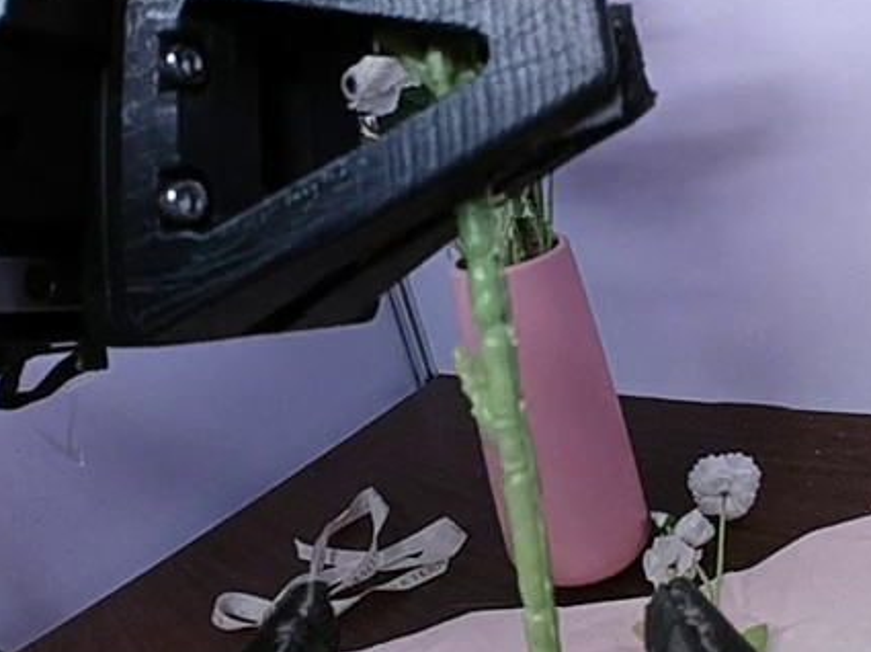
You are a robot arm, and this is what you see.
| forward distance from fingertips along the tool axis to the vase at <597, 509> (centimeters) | 30.5 |
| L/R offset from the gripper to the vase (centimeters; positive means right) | 8.4 |
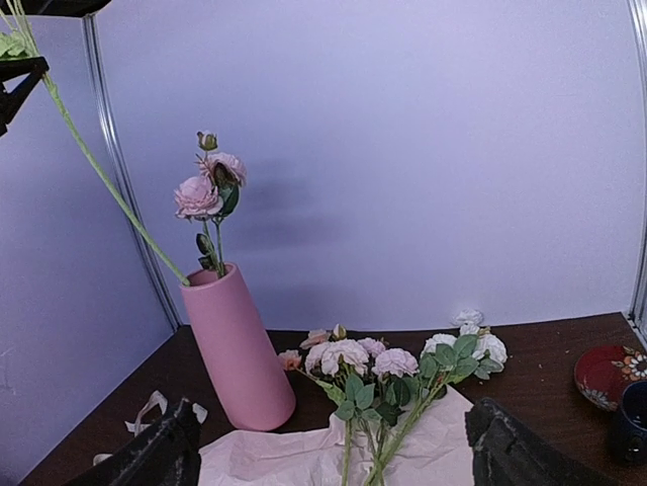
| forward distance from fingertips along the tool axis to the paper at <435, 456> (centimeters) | 17.5 |
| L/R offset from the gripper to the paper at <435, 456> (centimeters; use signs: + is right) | 14.2 |
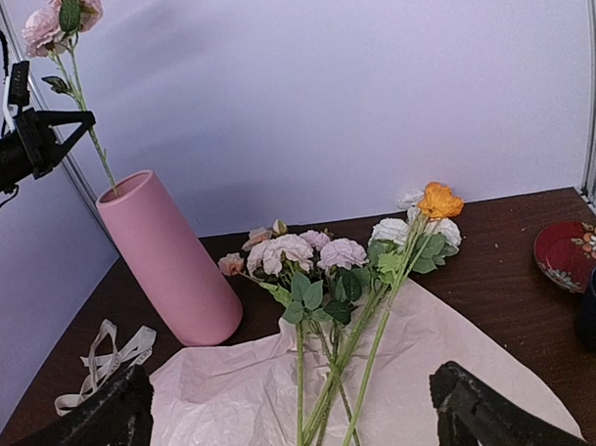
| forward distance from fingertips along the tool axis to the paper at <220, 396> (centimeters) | 17.3 |
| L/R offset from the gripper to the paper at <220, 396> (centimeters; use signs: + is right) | -8.4 |
